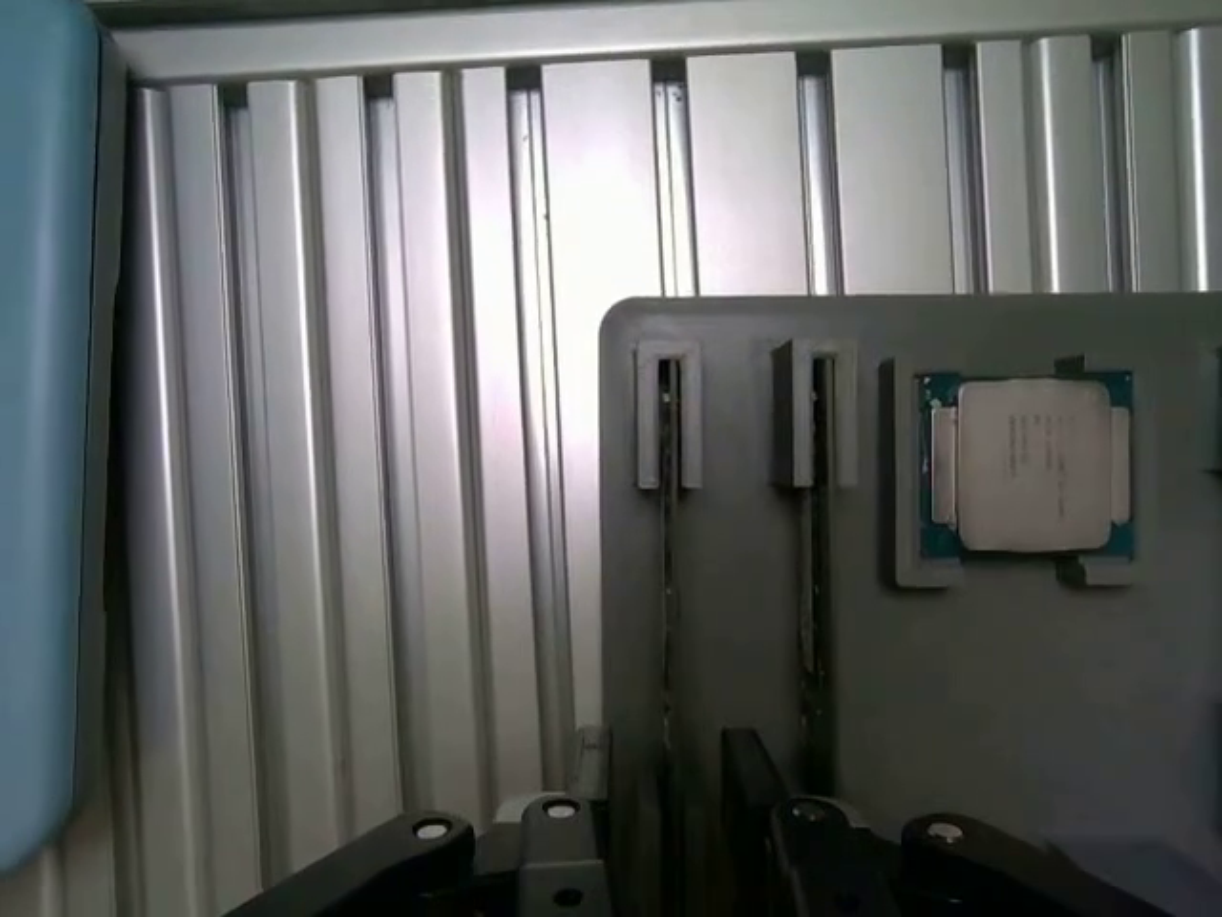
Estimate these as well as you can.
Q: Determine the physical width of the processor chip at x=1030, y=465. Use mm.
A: 51 millimeters or so.
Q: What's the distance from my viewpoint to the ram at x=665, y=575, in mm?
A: I'd say 196 millimeters.
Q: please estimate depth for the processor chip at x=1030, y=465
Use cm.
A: The camera is 18.3 centimeters from the processor chip at x=1030, y=465.
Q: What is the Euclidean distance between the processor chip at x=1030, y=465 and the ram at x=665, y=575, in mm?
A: About 94 millimeters, straight-line.
